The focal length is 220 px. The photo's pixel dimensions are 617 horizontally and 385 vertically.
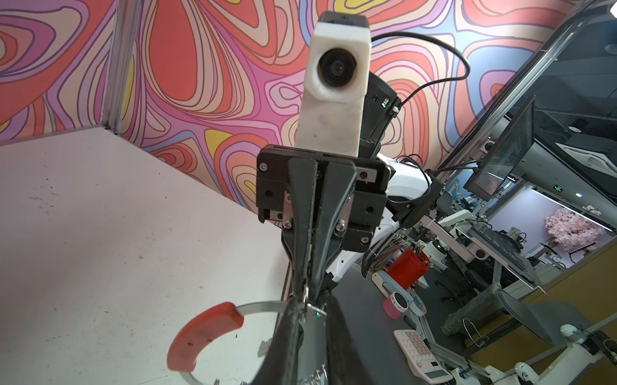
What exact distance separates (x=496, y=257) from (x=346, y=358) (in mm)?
577

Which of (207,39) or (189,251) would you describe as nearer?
(189,251)

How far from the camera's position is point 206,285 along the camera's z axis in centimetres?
48.4

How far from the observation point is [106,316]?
1.170 ft

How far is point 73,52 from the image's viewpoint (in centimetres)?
55.2

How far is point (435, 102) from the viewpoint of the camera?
2.086ft

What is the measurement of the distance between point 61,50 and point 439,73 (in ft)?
3.20

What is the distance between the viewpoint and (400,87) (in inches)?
24.63

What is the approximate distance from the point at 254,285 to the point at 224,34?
649 millimetres

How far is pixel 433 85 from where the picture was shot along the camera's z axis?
2.029ft

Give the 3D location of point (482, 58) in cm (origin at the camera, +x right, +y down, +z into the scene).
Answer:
(46.6, -33.2, 58.5)

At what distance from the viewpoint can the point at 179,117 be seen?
0.71 m

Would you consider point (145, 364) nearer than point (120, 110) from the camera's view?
Yes

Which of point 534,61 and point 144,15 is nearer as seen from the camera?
point 534,61

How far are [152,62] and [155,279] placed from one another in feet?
1.98

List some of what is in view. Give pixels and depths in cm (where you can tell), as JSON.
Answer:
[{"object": "keyring", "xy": [203, 336]}, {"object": "red pen pot", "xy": [406, 270], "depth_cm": 85.9}, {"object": "table", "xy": [100, 233], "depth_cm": 44.7}]

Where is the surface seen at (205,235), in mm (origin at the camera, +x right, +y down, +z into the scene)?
(-284, 117, 582)

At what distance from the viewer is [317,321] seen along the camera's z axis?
0.55m
